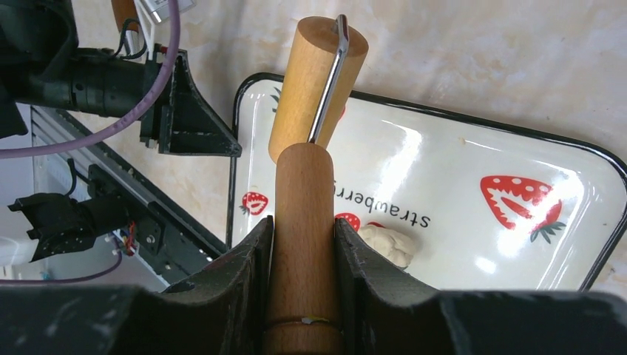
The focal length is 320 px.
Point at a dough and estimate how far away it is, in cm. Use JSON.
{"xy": [390, 243], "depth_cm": 29.3}
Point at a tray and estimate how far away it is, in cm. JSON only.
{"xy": [503, 194], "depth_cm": 26.0}
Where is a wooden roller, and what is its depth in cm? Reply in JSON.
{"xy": [314, 46], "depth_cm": 15.6}
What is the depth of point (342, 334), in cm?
9.7
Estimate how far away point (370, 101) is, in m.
0.284
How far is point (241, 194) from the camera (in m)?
0.400
